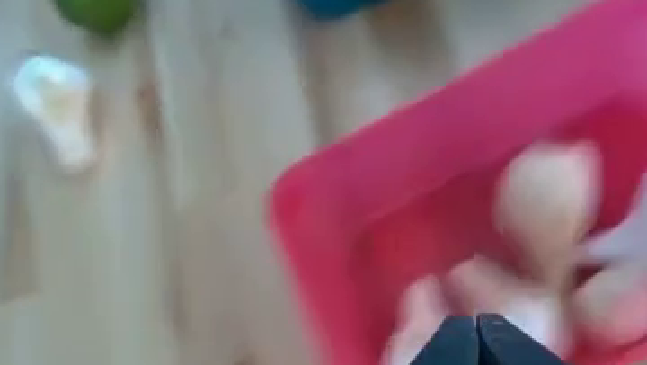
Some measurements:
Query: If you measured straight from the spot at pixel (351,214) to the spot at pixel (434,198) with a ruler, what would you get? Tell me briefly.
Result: roughly 41 millimeters
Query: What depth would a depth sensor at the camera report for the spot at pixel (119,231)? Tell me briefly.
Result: The spot at pixel (119,231) sits about 354 millimeters away.
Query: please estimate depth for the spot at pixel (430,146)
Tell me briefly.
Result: 255 millimeters from the camera.
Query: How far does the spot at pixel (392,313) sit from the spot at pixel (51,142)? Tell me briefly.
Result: 226 millimeters
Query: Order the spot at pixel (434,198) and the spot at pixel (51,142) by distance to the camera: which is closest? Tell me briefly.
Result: Going with the spot at pixel (434,198).
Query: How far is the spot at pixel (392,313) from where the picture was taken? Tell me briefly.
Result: Looks like 272 millimeters.
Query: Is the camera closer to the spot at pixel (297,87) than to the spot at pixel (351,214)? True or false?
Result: false
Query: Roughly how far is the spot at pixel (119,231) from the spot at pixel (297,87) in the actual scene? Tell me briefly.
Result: My estimate is 130 millimeters.
